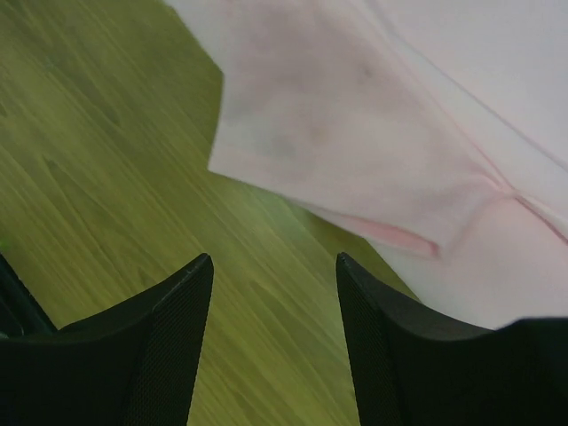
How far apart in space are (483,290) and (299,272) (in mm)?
107

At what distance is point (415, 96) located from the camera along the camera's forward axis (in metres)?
0.190

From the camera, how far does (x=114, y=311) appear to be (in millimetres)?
88

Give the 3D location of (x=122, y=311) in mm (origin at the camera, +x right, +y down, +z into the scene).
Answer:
(-42, 24, 88)

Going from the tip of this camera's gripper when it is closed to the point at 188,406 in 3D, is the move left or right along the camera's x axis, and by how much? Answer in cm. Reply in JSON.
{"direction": "left", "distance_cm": 2.6}

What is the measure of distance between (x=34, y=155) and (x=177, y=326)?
26.4 cm

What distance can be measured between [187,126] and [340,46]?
0.111 metres

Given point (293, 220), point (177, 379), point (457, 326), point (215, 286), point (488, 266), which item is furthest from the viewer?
point (215, 286)

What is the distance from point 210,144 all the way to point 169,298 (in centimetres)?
15.4

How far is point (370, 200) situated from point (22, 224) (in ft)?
0.957

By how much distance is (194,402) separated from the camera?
267 millimetres

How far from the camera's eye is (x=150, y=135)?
0.807 feet

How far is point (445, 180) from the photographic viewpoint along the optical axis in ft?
0.626

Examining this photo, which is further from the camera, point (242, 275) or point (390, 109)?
point (242, 275)

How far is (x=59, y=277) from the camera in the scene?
0.292 metres

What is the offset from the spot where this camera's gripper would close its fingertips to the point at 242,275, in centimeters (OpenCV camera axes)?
(-2.4, 2.2, 9.0)

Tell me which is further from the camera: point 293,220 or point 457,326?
point 293,220

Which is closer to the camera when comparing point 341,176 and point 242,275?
point 341,176

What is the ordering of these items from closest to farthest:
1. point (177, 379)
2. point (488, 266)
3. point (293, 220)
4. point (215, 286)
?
point (177, 379) → point (488, 266) → point (293, 220) → point (215, 286)

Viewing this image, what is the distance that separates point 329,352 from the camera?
228 mm

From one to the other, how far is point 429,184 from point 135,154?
20.0cm

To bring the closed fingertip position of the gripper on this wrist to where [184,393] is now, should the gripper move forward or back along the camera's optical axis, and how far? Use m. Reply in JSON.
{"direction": "back", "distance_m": 0.042}

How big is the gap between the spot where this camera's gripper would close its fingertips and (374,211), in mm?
83

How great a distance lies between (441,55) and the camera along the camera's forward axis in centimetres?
18.3

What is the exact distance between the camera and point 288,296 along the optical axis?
231mm

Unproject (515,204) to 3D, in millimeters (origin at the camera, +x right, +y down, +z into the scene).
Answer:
(120, -5, 181)

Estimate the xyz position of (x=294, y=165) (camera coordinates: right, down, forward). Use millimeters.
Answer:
(5, -31, 216)
